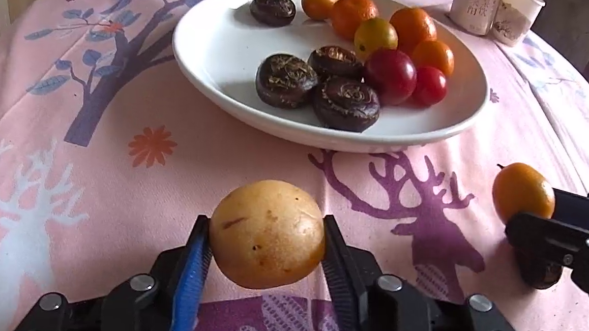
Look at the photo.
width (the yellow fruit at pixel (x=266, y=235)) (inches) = 1.6
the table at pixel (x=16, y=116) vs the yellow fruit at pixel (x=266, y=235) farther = table
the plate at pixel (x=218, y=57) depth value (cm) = 24.1
